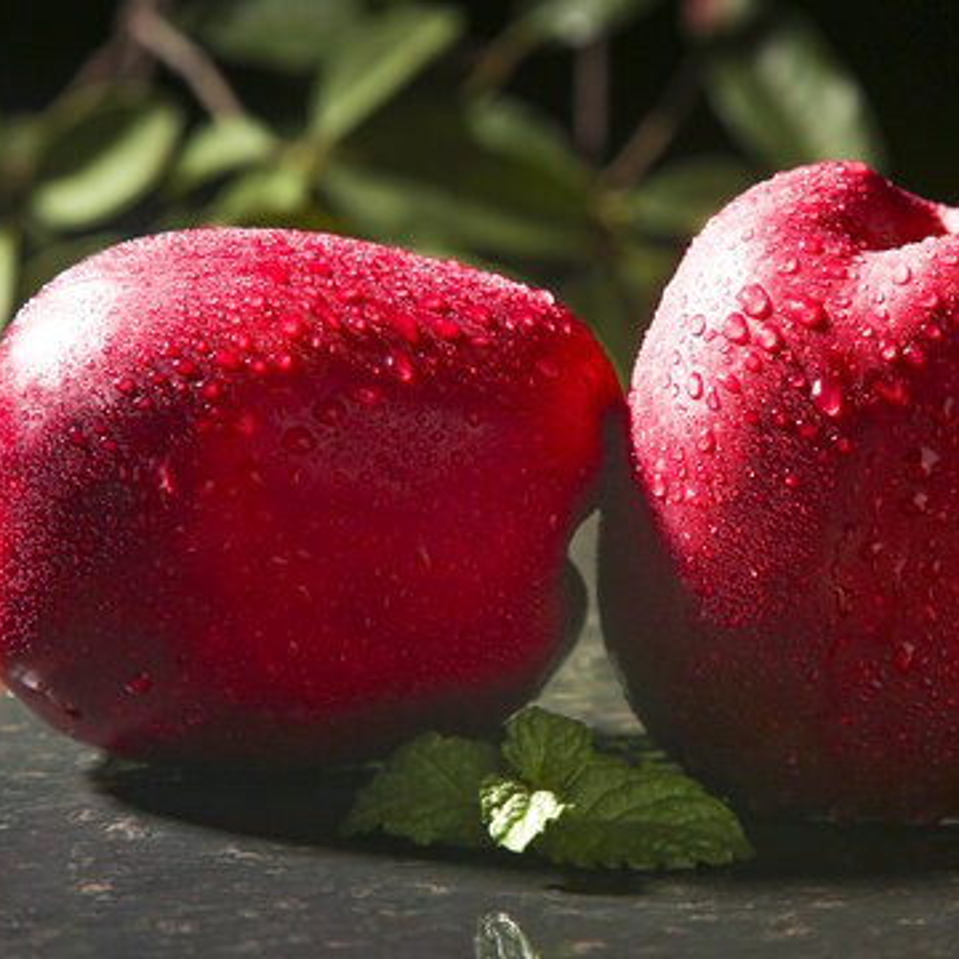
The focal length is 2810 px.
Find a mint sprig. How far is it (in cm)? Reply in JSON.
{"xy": [547, 803], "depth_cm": 34.6}
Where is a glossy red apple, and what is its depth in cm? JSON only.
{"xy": [281, 496], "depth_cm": 35.5}
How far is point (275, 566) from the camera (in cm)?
35.6
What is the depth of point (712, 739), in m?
0.37
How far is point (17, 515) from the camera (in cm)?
36.4
